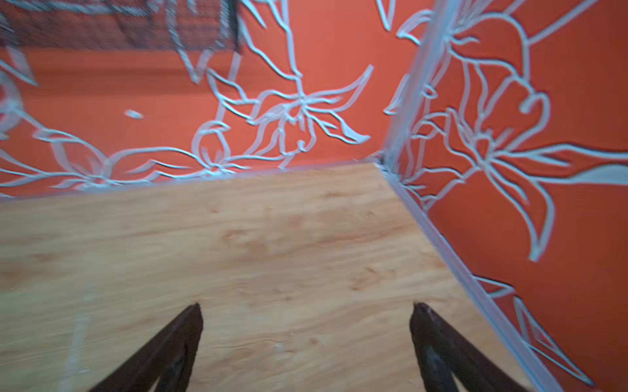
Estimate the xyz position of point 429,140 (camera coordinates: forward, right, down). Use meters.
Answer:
(0.492, 0.273, -0.106)

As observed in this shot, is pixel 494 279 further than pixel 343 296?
Yes

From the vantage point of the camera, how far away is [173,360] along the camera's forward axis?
7.8 centimetres

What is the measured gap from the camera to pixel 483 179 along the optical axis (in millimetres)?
387

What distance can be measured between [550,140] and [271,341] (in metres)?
0.449

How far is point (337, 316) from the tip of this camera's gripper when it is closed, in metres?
0.260

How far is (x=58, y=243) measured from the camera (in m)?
0.365

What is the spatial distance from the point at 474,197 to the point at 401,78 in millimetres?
289

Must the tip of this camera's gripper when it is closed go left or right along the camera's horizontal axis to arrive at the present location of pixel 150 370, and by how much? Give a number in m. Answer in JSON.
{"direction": "left", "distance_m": 0.048}

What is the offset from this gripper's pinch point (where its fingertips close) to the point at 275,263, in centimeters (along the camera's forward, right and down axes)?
(27.6, -5.4, 6.3)

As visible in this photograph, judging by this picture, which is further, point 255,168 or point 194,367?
point 255,168

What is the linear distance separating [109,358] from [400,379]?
35.9 cm

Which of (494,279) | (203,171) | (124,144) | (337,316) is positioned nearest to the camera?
(337,316)

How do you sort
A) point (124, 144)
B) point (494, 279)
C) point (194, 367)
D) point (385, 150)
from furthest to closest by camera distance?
point (385, 150), point (124, 144), point (494, 279), point (194, 367)

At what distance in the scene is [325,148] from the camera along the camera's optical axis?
57.8cm

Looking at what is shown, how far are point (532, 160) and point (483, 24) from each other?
0.705 feet

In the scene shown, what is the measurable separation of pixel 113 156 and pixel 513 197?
72.9 cm

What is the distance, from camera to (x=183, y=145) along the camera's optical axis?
0.471 meters

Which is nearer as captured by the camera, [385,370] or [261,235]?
[385,370]

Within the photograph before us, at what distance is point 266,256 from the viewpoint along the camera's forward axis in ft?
1.242

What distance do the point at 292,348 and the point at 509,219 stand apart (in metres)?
0.382

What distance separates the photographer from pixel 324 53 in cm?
43.2

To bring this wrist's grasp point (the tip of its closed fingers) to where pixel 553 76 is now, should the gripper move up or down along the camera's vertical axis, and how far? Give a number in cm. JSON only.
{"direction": "up", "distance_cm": 18.9}

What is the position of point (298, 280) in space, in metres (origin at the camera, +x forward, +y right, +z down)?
(0.355, -0.015, 0.134)

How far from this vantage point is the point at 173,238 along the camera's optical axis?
15.35 inches

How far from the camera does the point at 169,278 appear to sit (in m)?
0.340

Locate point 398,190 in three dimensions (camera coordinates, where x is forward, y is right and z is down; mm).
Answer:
(557, 231, -1)
